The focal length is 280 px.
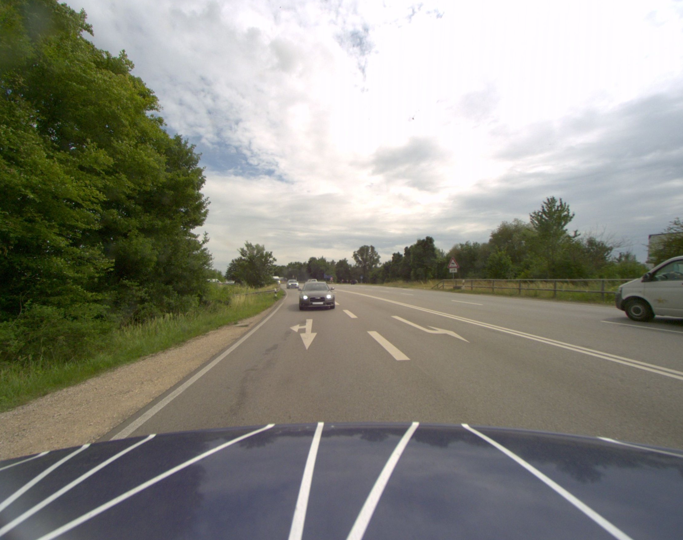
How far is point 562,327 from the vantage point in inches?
353

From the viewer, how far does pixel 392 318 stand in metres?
11.6

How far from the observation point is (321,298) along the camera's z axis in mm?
14053

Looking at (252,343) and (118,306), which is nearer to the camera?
(252,343)

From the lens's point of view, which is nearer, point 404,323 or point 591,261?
point 404,323

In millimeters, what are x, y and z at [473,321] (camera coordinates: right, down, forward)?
(4748, 1873, 10495)

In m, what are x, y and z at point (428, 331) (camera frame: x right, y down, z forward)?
(2.61, 1.87, 8.66)

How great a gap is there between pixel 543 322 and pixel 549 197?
1042 inches

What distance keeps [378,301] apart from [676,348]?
1411 cm

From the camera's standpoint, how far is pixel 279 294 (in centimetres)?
2573

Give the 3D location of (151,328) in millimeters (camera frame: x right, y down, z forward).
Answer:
(-6608, 2029, 9155)

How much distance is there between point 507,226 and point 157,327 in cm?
5234

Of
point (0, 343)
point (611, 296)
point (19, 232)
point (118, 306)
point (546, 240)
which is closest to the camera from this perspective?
point (0, 343)

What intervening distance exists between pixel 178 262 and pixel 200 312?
2.35 metres

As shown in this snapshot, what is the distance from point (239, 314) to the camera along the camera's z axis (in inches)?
538

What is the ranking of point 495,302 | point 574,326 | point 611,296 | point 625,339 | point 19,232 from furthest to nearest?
point 495,302 > point 611,296 > point 574,326 > point 625,339 > point 19,232

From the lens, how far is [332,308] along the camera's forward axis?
15217 mm

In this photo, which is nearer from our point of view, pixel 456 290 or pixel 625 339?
pixel 625 339

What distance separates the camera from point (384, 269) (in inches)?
3188

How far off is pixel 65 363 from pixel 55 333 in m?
0.77

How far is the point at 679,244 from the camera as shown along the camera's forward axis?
18.1m

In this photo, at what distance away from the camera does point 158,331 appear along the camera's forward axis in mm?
9118

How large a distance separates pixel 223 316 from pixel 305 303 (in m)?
3.95
